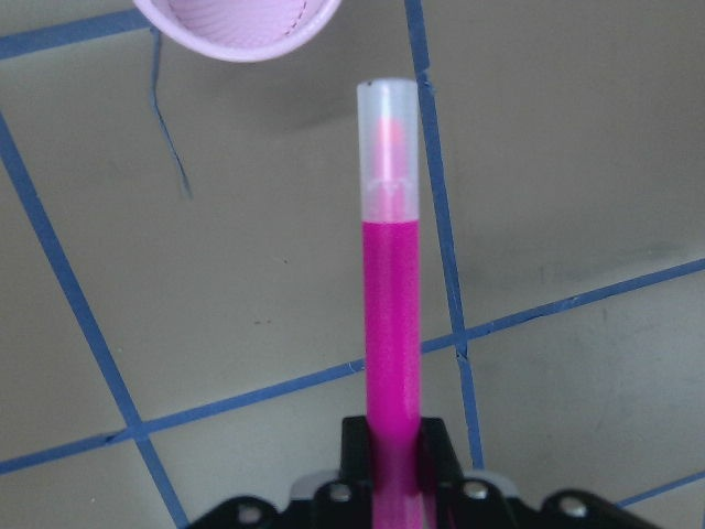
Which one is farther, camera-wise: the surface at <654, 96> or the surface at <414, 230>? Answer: The surface at <654, 96>
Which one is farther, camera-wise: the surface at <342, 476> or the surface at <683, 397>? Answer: The surface at <683, 397>
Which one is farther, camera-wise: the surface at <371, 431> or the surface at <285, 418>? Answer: The surface at <285, 418>
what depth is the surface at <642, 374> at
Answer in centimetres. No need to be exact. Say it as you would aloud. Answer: Forty-four centimetres
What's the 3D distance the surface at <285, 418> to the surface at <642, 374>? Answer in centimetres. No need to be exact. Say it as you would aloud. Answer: Thirty-one centimetres
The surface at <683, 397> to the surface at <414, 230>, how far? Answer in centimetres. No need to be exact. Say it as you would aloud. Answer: Forty-four centimetres
